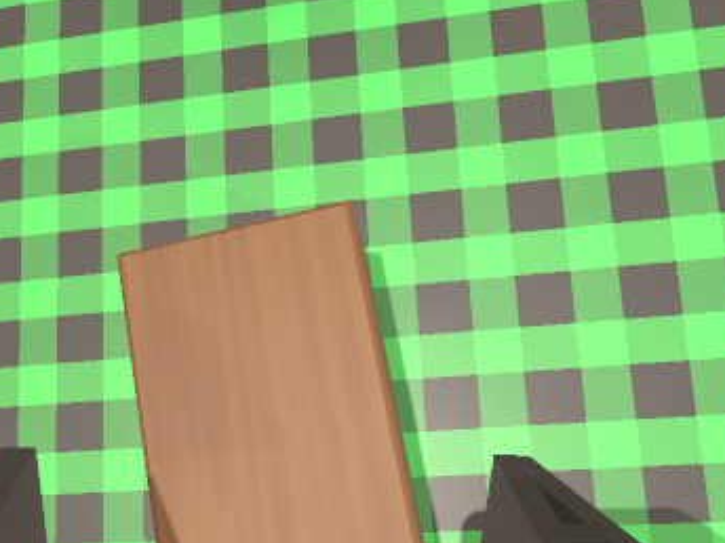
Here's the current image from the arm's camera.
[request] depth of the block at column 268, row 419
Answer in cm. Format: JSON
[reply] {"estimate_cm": 14.9}
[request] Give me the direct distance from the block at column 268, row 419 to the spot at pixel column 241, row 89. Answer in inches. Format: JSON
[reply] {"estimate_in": 3.3}
